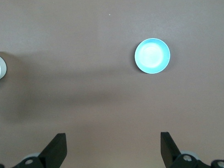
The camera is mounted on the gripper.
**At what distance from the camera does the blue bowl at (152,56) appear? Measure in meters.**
0.574 meters

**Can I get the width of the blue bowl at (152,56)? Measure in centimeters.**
12.5 centimeters

